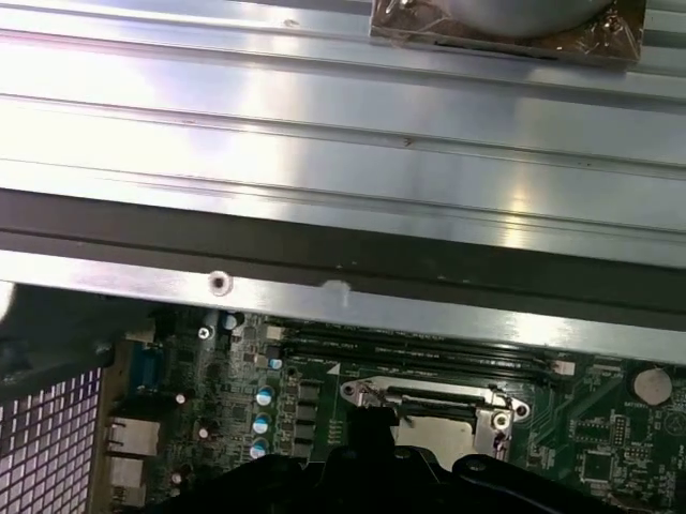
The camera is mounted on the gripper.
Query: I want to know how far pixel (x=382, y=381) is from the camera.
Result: 23.1 centimeters
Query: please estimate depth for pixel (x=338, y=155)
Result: 25.9 centimeters
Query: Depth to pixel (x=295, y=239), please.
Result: 8.2 centimeters
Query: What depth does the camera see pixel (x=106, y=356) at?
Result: 19.8 centimeters
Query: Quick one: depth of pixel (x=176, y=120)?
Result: 25.3 centimeters
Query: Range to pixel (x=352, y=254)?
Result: 8.2 centimeters
